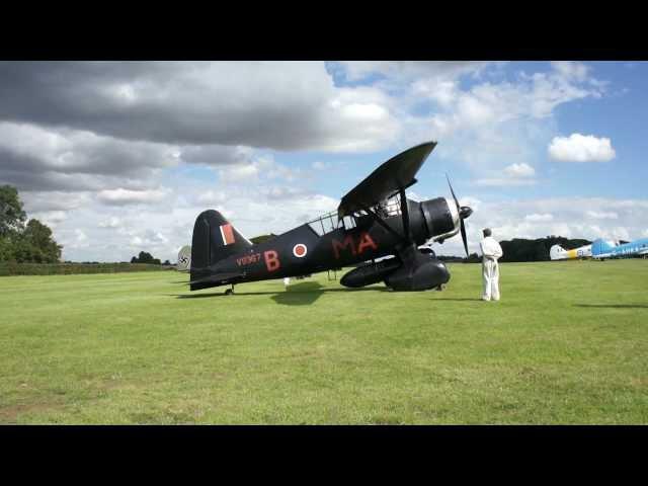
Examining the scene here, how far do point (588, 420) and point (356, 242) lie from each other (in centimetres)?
1202

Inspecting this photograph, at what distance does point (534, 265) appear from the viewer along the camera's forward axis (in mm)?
36438

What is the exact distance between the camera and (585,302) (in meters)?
10.6

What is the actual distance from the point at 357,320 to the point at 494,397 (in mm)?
5113

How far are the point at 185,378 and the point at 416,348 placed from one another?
3097 mm

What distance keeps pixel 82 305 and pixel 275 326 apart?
31.4 ft

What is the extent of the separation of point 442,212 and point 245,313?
25.8 ft

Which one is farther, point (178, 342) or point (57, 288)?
point (57, 288)

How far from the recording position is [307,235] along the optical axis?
51.1 ft

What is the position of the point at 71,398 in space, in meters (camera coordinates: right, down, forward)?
(-2.65, 1.63, 4.64)

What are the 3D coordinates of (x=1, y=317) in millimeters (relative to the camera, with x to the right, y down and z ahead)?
(-9104, 2101, 12508)

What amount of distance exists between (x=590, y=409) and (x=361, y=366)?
2.46 meters

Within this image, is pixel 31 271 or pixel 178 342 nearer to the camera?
pixel 178 342

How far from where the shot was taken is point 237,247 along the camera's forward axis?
648 inches

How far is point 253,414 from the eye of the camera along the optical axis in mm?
3807

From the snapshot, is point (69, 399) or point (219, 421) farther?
point (69, 399)

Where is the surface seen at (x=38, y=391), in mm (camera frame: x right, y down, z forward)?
(-3184, 1657, 4949)

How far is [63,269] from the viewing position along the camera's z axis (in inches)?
2509

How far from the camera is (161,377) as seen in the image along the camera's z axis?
5.32 m

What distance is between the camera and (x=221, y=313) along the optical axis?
11.3 m

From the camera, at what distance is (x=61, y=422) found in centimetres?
390

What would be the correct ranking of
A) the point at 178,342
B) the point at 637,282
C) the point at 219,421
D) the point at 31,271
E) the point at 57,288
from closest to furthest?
the point at 219,421, the point at 178,342, the point at 637,282, the point at 57,288, the point at 31,271

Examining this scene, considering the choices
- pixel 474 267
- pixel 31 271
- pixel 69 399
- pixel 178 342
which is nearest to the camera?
pixel 69 399
